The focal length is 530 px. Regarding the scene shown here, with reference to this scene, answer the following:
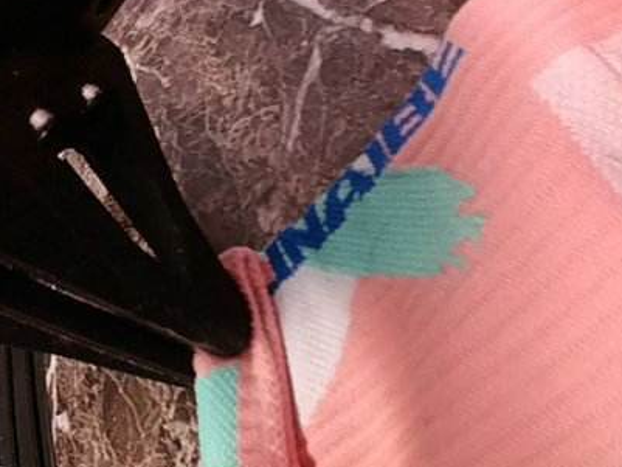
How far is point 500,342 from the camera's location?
0.253ft

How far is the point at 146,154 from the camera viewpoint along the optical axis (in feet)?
0.376

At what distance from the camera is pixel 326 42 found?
147 mm

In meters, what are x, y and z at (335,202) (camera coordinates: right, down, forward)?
(0.005, -0.007, 0.116)

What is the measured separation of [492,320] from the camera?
7.9cm

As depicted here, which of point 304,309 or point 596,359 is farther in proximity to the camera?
point 304,309

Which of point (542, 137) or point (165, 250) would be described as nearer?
point (542, 137)

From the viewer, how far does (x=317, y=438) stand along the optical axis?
0.326 ft

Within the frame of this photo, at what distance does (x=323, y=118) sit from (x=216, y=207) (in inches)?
1.72

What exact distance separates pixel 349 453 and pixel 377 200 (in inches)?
1.94

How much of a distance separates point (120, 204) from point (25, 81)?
0.040 meters

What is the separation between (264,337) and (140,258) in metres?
0.033

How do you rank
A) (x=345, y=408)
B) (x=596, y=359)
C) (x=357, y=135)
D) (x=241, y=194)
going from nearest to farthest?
(x=596, y=359) → (x=345, y=408) → (x=357, y=135) → (x=241, y=194)

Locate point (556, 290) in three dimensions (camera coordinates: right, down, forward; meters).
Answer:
(0.036, 0.008, 0.072)

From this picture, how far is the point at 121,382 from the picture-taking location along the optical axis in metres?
0.165

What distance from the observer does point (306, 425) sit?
10.2cm

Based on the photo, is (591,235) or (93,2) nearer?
(591,235)

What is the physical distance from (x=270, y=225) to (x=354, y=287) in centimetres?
4.0

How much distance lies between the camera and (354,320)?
103 mm

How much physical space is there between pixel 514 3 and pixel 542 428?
0.075m

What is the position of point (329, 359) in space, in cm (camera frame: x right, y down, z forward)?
(0.4, 2.5, 10.4)

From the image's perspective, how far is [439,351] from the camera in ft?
0.280

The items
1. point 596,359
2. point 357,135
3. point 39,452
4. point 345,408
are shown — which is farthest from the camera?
point 39,452
